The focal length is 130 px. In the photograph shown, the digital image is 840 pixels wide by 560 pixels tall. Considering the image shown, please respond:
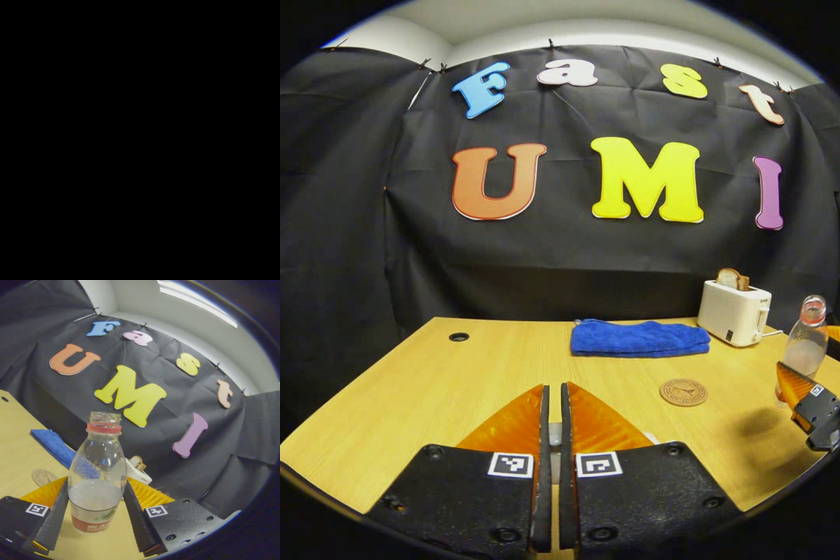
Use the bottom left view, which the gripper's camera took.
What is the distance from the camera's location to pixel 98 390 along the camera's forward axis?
69.9 centimetres

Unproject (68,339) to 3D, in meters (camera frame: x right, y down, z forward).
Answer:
(-0.545, -0.845, 0.750)

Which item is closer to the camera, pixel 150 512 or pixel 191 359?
pixel 150 512

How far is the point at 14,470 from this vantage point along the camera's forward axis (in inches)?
6.16

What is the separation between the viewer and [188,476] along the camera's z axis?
68.7cm

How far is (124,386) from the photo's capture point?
73.7 centimetres

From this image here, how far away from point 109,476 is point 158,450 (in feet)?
2.038

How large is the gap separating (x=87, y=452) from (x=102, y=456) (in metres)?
0.014

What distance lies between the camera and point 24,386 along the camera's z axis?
0.582 metres

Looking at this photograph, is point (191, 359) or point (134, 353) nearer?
point (134, 353)

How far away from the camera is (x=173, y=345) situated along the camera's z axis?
101.0cm

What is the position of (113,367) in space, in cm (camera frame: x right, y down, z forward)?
(-15.6, -39.9, 76.6)

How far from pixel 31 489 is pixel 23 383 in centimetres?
90.4

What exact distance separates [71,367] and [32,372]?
1.069ft

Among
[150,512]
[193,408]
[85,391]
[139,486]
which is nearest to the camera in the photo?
[150,512]

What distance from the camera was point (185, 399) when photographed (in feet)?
2.702

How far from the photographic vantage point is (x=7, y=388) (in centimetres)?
54.0

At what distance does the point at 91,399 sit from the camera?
67.3 centimetres

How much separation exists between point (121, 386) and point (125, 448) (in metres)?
0.412

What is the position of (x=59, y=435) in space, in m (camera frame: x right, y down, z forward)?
(-0.457, 0.103, 0.605)

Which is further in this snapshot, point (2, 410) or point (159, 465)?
point (159, 465)

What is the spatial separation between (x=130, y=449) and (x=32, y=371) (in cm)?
93.9

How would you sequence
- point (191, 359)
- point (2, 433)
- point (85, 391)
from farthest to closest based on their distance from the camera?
point (191, 359), point (85, 391), point (2, 433)
